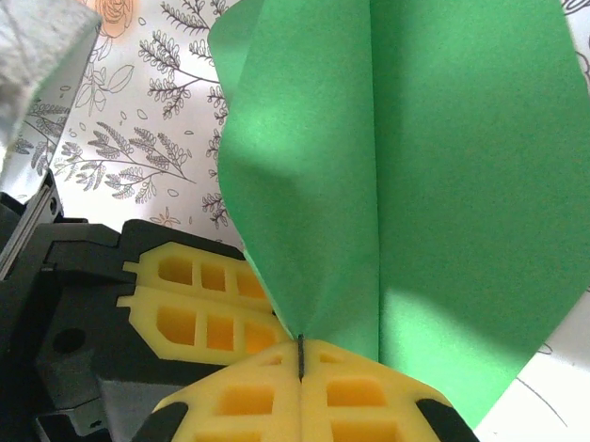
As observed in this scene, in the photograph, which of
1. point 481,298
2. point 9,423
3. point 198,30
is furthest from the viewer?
point 198,30

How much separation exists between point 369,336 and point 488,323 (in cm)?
3.3

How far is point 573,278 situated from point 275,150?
0.255 ft

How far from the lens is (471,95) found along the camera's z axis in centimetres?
8.9

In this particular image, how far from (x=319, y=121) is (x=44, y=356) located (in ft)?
0.256

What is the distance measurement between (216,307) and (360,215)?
0.047 metres

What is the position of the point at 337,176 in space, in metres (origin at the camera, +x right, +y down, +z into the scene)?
(0.011, -0.011, 0.093)

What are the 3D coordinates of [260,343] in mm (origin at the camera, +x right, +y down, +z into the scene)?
(-10, 34, 103)

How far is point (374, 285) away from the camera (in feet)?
0.359

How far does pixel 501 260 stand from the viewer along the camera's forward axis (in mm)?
93

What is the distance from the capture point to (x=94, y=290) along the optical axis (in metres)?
0.090

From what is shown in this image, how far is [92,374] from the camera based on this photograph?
7.3 cm

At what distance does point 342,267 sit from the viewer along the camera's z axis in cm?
9.8

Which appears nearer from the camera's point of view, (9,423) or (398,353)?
(9,423)

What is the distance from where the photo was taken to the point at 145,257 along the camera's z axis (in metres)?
0.103

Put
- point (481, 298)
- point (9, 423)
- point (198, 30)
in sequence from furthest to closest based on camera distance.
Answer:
point (198, 30) > point (481, 298) > point (9, 423)

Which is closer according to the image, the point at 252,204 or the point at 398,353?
the point at 252,204

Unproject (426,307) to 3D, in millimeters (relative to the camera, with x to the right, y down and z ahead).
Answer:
(37, 24, 104)

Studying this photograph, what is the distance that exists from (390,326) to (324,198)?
0.047 meters

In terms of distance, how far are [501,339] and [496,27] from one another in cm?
7.8

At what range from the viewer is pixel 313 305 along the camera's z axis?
9.5 cm

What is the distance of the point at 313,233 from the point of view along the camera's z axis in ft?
0.302
